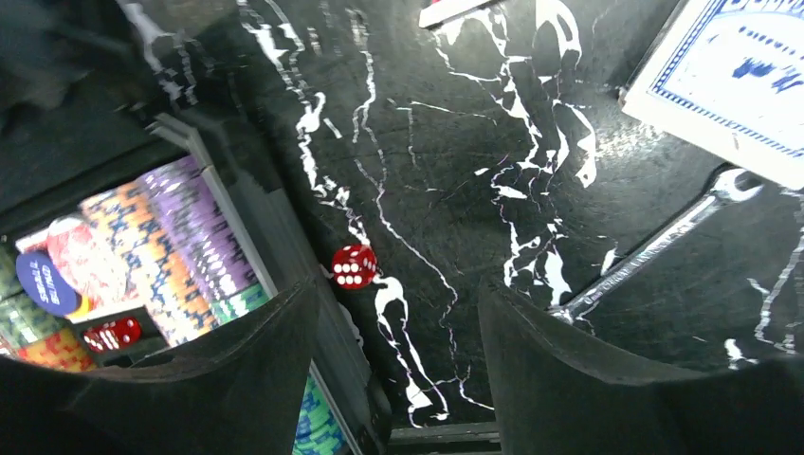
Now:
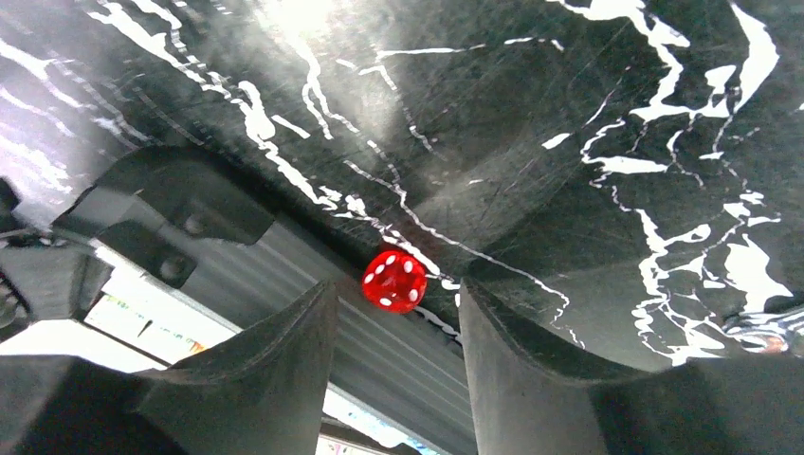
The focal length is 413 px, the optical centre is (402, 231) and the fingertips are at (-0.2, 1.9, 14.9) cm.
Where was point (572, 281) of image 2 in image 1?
[464, 277]
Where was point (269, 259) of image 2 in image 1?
[273, 207]
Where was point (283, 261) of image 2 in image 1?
[280, 214]
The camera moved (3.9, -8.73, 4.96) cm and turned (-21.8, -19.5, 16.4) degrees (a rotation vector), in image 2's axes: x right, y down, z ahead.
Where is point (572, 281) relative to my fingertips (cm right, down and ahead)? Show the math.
Match in image 1: (464, 277)
Lens distortion: small
With the camera's turn undone = (464, 277) rotated by (21.8, 19.5, -16.4) degrees = (616, 67)
Parallax in y = 67 - 281 = -214 px
Pixels from centre = 67 - 231 = -164 px
Depth = (focal length * move down - pixels from centre * move ahead) / parallax = (413 * (-8.73) - (-164) * 4.96) / (-214) = (-3605.49 - (-813.44)) / (-214) = -2792.05 / (-214) = 13.0 cm
Right of the camera = (x - centre x) * depth / focal length = (572 - 402) * 13.0 / 413 = 5.4 cm
Down from the camera = (y - centre y) * depth / focal length = (281 - 231) * 13.0 / 413 = 1.6 cm
From the fingertips = (right, down, depth) - fingertips = (5.4, 1.6, 13.0) - (-0.2, 1.9, 14.9) = (5.6, -0.3, -1.9) cm
Between the fingers? no
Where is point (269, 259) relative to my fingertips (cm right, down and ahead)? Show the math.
Match in image 1: (273, 207)
Lens distortion: small
With the camera's turn undone = (273, 207) rotated by (21.8, 19.5, -16.4) degrees = (388, 64)
Parallax in y = 64 - 259 = -195 px
Pixels from centre = 64 - 231 = -167 px
Depth = (focal length * move down - pixels from centre * move ahead) / parallax = (413 * (-8.73) - (-167) * 4.96) / (-195) = (-3605.49 - (-828.32)) / (-195) = -2777.17 / (-195) = 14.2 cm
Right of the camera = (x - centre x) * depth / focal length = (269 - 402) * 14.2 / 413 = -4.6 cm
Down from the camera = (y - centre y) * depth / focal length = (259 - 231) * 14.2 / 413 = 1.0 cm
From the fingertips = (right, down, depth) - fingertips = (-4.6, 1.0, 14.2) - (-0.2, 1.9, 14.9) = (-4.4, -0.9, -0.7) cm
Between the fingers? maybe
